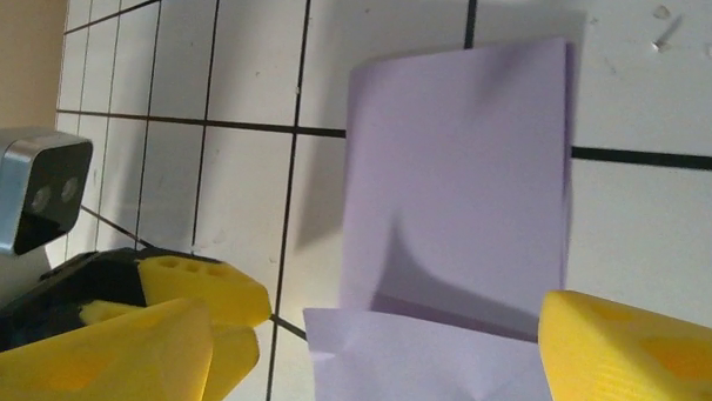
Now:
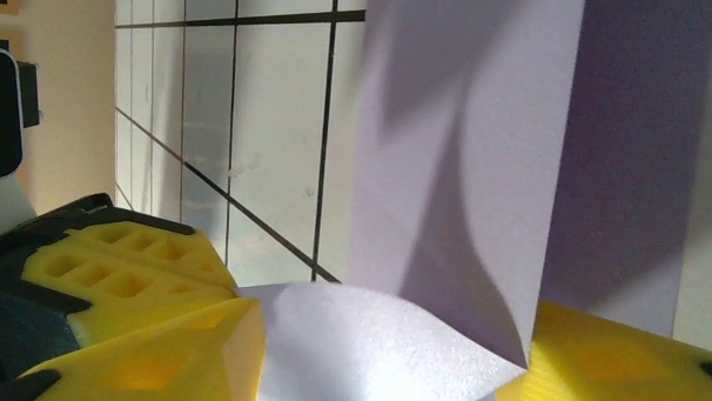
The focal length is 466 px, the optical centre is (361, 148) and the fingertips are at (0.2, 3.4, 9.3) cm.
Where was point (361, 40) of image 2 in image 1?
[317, 149]
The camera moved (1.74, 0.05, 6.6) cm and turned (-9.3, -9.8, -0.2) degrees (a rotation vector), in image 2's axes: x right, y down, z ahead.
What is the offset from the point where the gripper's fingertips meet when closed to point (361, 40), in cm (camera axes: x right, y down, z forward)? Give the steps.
Same point in image 1: (317, 149)
Lens distortion: small
With the camera's turn undone = (317, 149) rotated by (9.3, 9.8, 0.2) degrees = (397, 73)
Disparity in x = 397 - 361 = 36 px
Pixels from centre = 397 - 361 = 36 px
Depth = (focal length * move right - pixels from centre * move ahead) / disparity = (466 * 1.74 - 36 * 6.6) / 36 = (810.84 - 237.6) / 36 = 573.24 / 36 = 15.9 cm
Right of the camera = (x - centre x) * depth / focal length = (361 - 361) * 15.9 / 466 = 0.0 cm
Down from the camera = (y - centre y) * depth / focal length = (40 - 148) * 15.9 / 466 = -3.7 cm
Offset = (right, down, depth) - fingertips = (0.0, -3.7, 15.9) - (0.2, 3.4, 9.3) = (-0.2, -7.1, 6.6) cm
If I closed now, would that point be between the fingertips? no
